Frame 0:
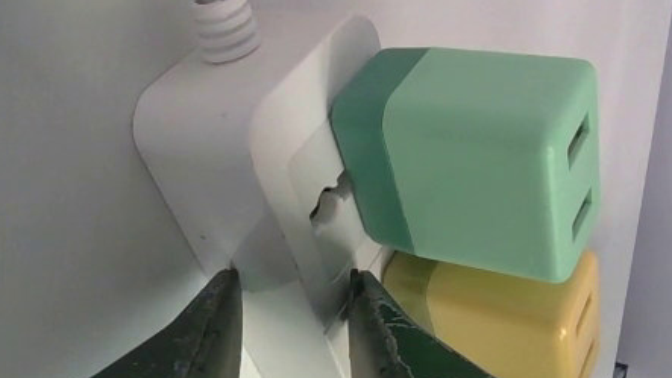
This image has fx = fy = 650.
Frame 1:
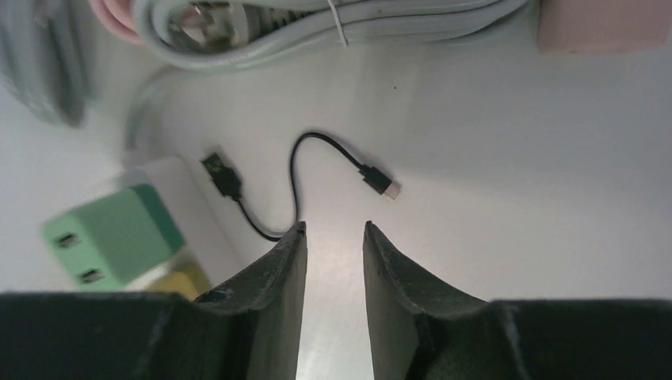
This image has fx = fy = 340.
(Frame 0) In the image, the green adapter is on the right.
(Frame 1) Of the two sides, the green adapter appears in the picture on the left.
